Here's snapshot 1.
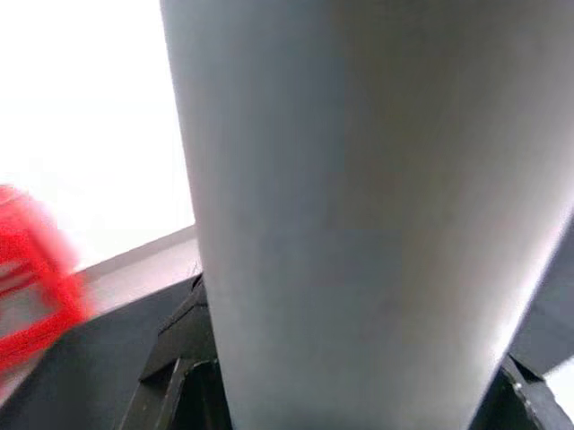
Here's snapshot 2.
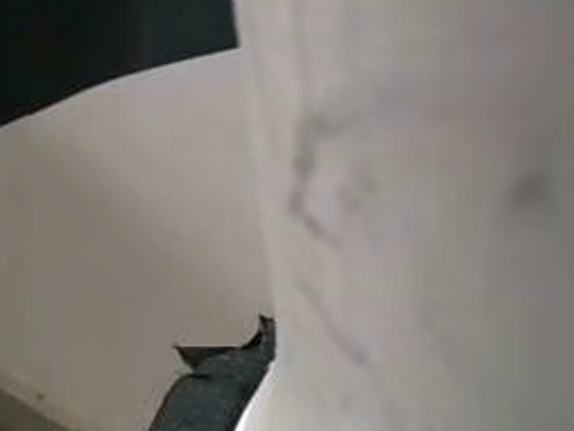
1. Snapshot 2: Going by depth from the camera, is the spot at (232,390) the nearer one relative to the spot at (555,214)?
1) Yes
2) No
2
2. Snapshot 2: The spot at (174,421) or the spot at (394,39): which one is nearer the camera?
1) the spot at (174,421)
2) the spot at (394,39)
2
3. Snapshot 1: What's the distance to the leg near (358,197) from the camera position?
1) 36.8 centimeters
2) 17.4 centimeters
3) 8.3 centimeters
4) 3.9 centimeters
4
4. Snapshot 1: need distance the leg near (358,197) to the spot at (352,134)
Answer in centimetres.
0.7 centimeters.
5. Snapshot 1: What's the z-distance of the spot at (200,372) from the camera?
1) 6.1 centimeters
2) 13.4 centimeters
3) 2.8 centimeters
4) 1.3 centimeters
1
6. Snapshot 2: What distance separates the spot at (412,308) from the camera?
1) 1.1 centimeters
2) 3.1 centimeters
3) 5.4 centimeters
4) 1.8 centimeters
3
